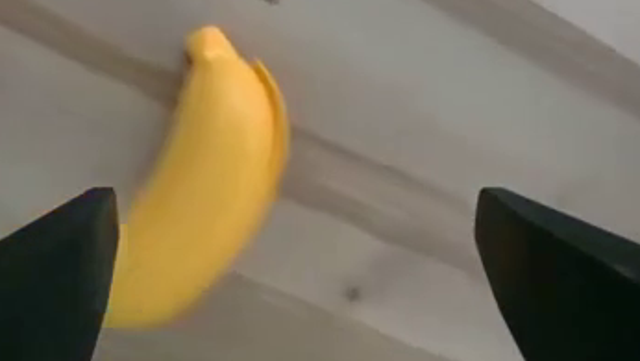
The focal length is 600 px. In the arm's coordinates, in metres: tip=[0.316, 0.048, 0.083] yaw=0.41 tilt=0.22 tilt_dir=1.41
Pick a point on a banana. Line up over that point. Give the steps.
Banana: pixel (200, 180)
Where the gripper would land: (264, 130)
Gap right in the picture ≈ -0.019 m
Gap up in the picture ≈ -0.014 m
Picture right, in the arm's axes = (cos(yaw), sin(yaw)) = (cos(0.41), sin(0.41)) = (0.917, 0.399)
Picture up, in the arm's axes = (-sin(yaw), cos(yaw)) = (-0.399, 0.917)
Move = gap right × picture right + gap up × picture up = -0.019 × (0.917, 0.399) + (-0.014) × (-0.399, 0.917) = (-0.012, -0.020) m
New position = tip + move = (0.316, 0.048) + (-0.012, -0.020) = (0.304, 0.028) m
Length of the move = √((-0.012)² + (-0.020)²) = 0.023 m
Lined up before moving (within 0.02 m)? 0.023 ≥ 0.02, so no
